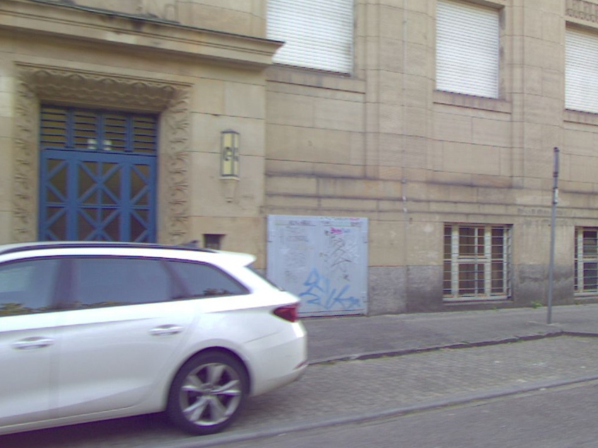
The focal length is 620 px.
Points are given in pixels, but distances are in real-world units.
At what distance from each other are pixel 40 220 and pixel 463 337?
620 cm

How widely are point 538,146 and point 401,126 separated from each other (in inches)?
132

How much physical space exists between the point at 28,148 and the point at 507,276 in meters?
8.62

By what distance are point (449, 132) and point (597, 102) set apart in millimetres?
4489

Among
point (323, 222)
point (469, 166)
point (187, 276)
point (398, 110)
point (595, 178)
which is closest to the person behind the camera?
point (187, 276)

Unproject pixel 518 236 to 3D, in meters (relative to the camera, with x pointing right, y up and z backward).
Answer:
(4.27, -0.24, -11.96)

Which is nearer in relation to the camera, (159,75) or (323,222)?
(159,75)

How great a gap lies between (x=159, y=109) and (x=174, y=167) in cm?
91

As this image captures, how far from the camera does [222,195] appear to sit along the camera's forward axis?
30.4ft

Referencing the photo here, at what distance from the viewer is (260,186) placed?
9.65 meters

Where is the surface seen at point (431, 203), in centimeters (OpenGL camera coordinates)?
(239, 36, -1107)

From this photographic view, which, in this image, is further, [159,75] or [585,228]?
[585,228]

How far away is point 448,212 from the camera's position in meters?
11.2

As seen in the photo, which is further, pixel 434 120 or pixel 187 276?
pixel 434 120

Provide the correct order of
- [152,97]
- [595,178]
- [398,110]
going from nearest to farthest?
[152,97]
[398,110]
[595,178]

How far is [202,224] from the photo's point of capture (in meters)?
9.14

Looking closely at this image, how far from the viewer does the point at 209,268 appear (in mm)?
5182

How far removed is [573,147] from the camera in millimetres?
12979

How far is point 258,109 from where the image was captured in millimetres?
9546

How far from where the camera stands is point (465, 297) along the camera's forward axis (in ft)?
37.5

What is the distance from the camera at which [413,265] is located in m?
10.9

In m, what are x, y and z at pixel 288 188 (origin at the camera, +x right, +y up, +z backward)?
(-0.15, 0.54, -9.89)

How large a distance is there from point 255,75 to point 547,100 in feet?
21.1
